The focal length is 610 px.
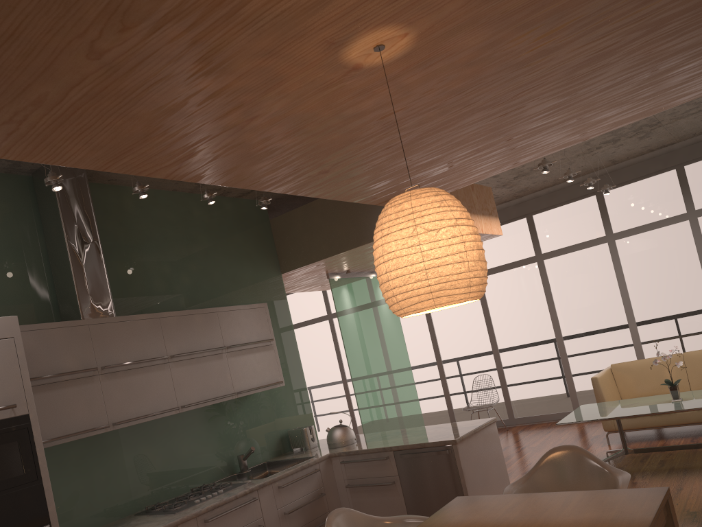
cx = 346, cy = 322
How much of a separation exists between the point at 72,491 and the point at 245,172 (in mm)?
2427

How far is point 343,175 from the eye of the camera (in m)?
3.87

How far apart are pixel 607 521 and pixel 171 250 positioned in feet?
13.0

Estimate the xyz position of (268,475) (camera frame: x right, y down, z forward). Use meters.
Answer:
(-0.70, 1.36, 5.39)

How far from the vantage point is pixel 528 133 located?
388cm

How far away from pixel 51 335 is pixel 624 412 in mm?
4917

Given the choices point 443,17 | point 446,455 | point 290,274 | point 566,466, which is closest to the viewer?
point 443,17

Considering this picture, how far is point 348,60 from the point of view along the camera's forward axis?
2.37m

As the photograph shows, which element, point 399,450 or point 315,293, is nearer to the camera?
point 399,450

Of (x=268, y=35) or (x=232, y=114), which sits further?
(x=232, y=114)

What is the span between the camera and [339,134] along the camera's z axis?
3.13 metres

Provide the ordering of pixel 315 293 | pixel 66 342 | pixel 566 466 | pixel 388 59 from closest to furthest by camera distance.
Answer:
pixel 388 59
pixel 566 466
pixel 66 342
pixel 315 293

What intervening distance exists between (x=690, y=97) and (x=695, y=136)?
4.52 metres

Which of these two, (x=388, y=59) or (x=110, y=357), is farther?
(x=110, y=357)

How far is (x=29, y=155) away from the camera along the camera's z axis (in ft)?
8.43

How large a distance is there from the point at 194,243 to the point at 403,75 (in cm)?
317

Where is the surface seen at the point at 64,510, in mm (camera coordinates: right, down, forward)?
(-1852, 1233, 3975)

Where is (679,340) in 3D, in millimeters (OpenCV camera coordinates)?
(4423, 235, 8050)

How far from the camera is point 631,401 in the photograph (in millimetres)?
6225

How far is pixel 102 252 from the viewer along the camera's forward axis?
4.27 m

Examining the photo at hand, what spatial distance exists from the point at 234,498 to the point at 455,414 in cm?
644

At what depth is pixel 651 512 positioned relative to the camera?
7.74 ft

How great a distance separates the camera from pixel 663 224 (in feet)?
26.3
